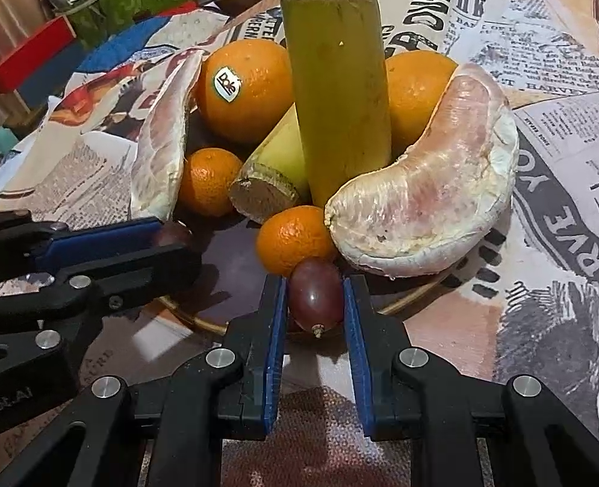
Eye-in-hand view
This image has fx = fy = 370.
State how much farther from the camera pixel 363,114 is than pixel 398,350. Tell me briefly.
3.5 centimetres.
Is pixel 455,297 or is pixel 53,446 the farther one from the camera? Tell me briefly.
That would be pixel 455,297.
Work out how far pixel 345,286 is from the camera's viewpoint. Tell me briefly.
11.8 centimetres from the camera.
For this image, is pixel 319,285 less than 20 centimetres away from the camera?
Yep
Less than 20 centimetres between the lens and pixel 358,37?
Yep
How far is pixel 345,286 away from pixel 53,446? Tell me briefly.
It comes to 9.3 centimetres.
